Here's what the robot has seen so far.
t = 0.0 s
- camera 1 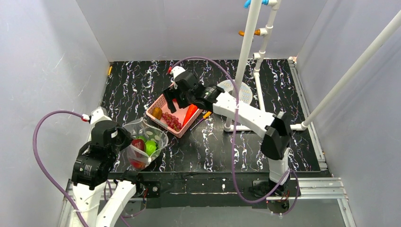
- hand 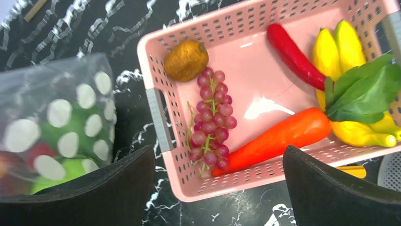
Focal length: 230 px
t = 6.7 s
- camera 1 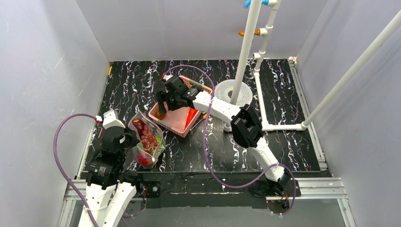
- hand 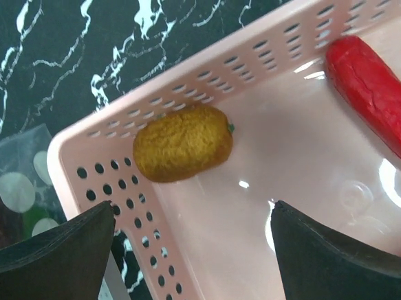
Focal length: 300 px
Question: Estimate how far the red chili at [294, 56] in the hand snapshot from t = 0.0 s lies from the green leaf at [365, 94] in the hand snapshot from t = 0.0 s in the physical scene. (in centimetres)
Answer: about 9.4 cm

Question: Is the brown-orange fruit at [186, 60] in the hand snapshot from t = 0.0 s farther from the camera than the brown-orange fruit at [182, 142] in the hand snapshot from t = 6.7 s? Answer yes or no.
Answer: yes

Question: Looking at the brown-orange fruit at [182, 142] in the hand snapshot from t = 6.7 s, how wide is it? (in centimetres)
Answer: about 4.0 cm

